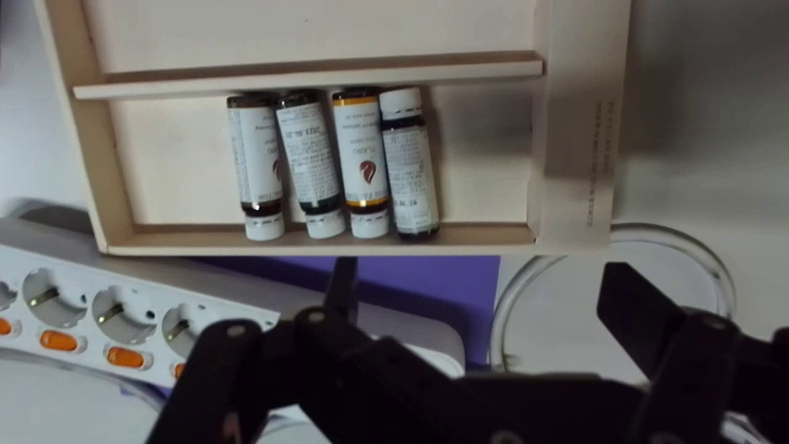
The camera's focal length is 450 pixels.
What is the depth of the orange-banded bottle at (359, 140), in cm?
23.8
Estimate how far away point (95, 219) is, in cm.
25.8
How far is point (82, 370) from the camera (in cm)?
31.2
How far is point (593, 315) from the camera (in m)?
0.282
